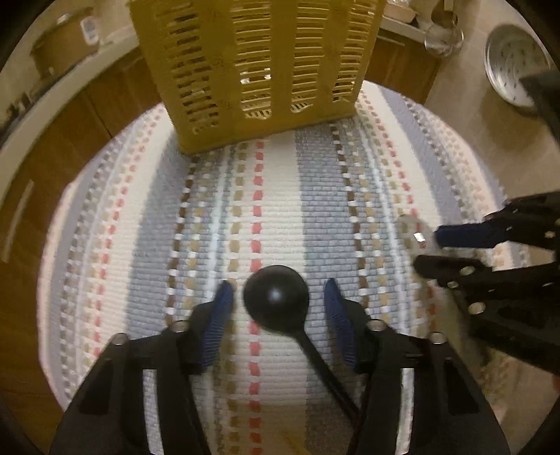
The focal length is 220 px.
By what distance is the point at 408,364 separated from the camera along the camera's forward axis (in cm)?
6.1

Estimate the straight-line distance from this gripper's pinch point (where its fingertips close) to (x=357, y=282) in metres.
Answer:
0.051

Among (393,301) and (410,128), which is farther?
(410,128)

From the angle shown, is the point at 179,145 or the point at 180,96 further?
the point at 179,145

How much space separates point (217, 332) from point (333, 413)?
0.092m

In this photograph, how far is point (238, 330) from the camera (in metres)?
0.120

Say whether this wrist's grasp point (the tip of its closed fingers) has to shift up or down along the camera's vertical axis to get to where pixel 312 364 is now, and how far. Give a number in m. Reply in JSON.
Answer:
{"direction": "down", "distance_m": 0.044}

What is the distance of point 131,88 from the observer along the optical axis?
1.270ft

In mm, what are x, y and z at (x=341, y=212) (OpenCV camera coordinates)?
(45, -14, 153)

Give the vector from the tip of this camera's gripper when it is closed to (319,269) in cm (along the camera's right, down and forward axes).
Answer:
(2.5, -1.1, 0.6)

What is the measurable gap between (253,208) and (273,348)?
0.096 metres

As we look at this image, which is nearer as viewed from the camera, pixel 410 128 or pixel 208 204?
pixel 208 204

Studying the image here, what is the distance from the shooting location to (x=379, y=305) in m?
0.126

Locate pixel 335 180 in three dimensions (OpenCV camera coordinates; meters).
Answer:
(0.044, -0.041, 0.165)

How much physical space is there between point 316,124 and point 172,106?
0.133m

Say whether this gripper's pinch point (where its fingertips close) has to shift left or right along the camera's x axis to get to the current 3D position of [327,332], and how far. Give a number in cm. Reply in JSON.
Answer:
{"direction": "right", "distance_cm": 2.9}

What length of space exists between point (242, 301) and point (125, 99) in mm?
612

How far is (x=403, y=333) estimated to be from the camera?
117mm

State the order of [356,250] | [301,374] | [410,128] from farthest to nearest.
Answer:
[410,128] > [356,250] > [301,374]

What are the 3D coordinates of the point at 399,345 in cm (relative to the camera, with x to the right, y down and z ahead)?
(4.6, 4.3, 6.5)

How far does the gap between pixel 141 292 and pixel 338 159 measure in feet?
0.619

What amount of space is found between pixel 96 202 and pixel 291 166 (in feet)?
0.639

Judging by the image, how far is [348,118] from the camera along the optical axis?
0.200 m

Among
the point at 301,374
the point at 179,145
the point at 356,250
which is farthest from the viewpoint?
the point at 179,145

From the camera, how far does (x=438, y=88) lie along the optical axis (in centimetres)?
54.9

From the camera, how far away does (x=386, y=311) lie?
0.124 m

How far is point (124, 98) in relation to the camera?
0.376 metres
